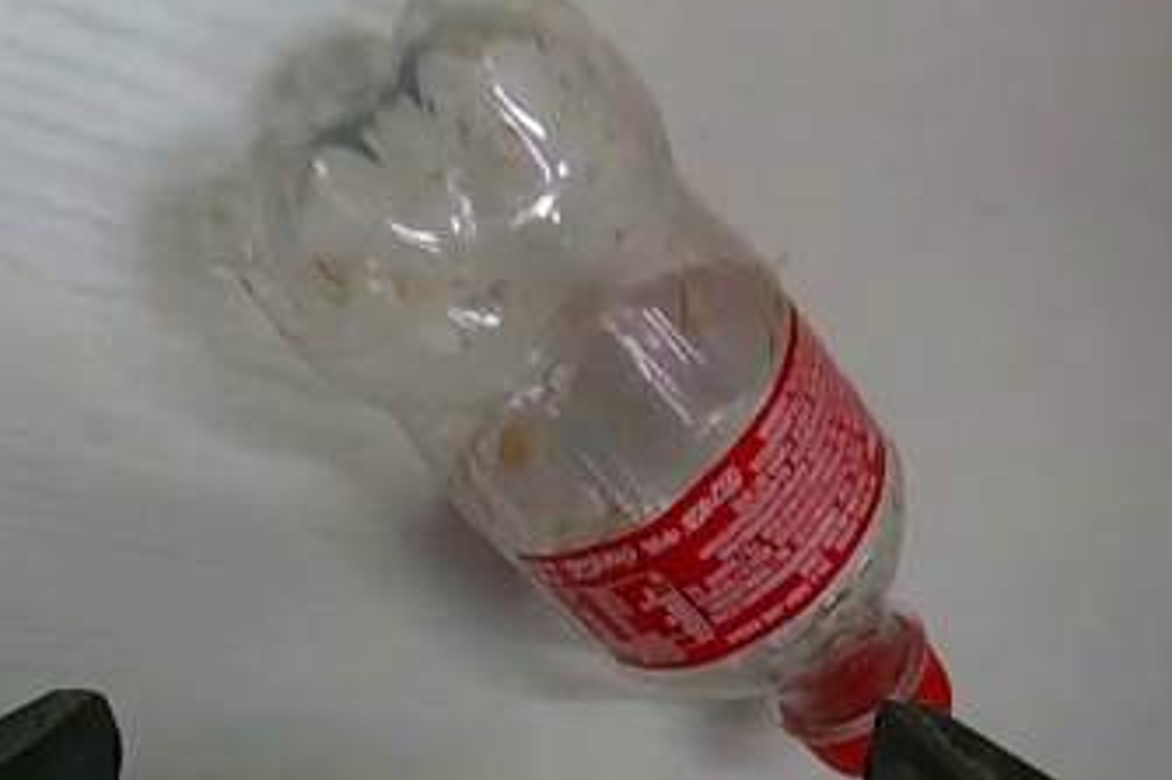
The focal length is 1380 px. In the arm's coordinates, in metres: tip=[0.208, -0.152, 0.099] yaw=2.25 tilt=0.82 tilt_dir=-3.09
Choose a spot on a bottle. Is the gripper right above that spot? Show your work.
Bottle: at (610, 421)
Spot straight below the gripper: (217, 563)
Gap right in the image ≈ 0.040 m
Gap up in the image ≈ 0.027 m
Image right, in the arm's axes = (cos(yaw), sin(yaw)) = (cos(2.25), sin(2.25)) = (-0.628, 0.778)
Image up, in the arm's axes = (-sin(yaw), cos(yaw)) = (-0.778, -0.628)
Move = gap right · image right + gap up · image up = 0.040 · (-0.628, 0.778) + 0.027 · (-0.778, -0.628) = (-0.046, 0.014) m
Goal = tip + move = (0.208, -0.152) + (-0.046, 0.014) = (0.162, -0.138) m
Distance to move = √((-0.046)² + 0.014²) = 0.048 m
Lined up (within 0.02 m)? 0.048 ≥ 0.02, so no
